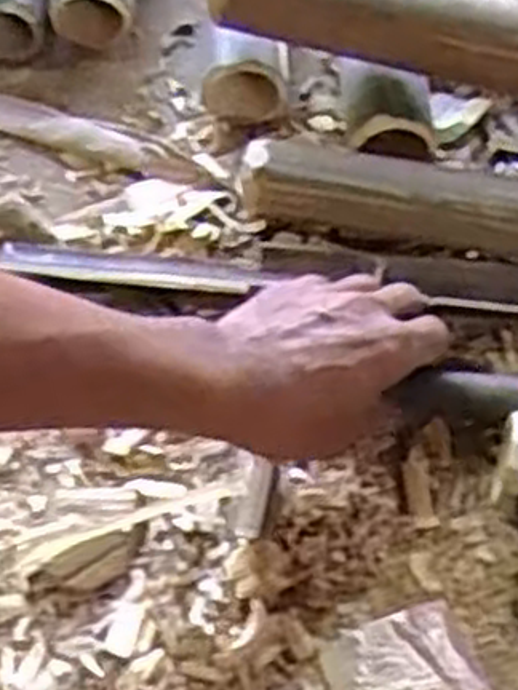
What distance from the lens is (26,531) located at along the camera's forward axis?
0.615 meters

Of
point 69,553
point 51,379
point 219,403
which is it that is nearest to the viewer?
point 51,379

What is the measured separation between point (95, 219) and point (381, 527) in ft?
0.861

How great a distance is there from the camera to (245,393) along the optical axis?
0.519 meters

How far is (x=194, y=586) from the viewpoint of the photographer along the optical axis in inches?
23.11

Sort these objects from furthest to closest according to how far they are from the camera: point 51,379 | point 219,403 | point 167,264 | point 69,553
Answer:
point 167,264, point 69,553, point 219,403, point 51,379

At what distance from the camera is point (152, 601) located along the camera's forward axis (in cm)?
58.5

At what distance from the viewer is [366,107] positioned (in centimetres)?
74.1

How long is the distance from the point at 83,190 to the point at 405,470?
28.6cm

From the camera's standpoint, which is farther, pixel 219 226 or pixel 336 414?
pixel 219 226

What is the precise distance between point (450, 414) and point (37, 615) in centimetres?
23.9

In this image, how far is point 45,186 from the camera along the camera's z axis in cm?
75.2

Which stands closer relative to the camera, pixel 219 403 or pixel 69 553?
pixel 219 403

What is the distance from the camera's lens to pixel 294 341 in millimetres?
547

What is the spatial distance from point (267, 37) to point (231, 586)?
33.8cm

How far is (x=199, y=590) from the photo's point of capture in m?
0.585

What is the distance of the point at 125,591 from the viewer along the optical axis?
0.592 m

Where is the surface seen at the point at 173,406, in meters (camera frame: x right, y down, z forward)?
(-0.037, 0.027, 0.508)

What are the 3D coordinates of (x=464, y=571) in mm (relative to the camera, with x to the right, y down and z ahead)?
(105, 115, 592)

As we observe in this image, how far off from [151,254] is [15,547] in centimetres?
19.0

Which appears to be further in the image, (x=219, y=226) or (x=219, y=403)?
(x=219, y=226)

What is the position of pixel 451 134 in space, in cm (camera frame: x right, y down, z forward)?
(12.6, -13.7, 74.2)

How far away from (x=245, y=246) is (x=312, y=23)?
141 mm
